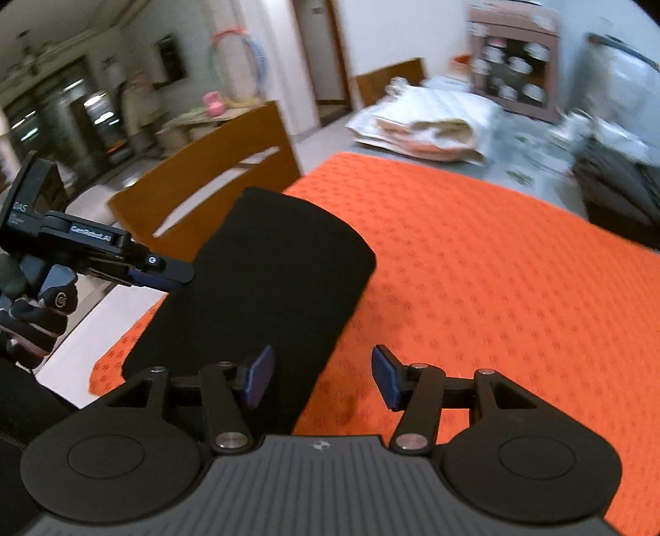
How far off is the spot at (x=407, y=179) from whoever took this picture? -> Approximately 0.49 m
Which is the closer of the two, the spot at (x=334, y=71) or the spot at (x=367, y=320)? -> The spot at (x=367, y=320)
What depth does the camera see the spot at (x=220, y=134) at? -> Approximately 0.57 m
Estimate the camera's range to the spot at (x=205, y=54). -> Approximately 2.54 m
Let me know the depth of the spot at (x=311, y=41). -> Approximately 2.95 m
